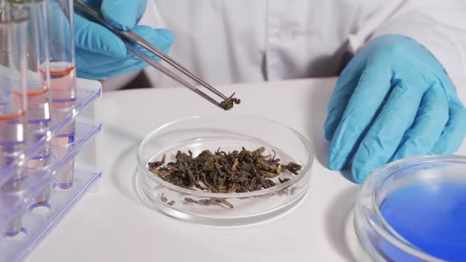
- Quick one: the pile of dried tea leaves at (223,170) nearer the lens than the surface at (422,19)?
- yes
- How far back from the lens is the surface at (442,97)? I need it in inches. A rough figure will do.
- 20 inches from the camera.
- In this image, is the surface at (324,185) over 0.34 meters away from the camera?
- yes
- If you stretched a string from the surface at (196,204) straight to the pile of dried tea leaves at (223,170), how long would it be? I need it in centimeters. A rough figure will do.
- Roughly 3 centimeters.
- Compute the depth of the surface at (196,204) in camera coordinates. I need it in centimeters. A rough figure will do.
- I'd say 43 centimeters.
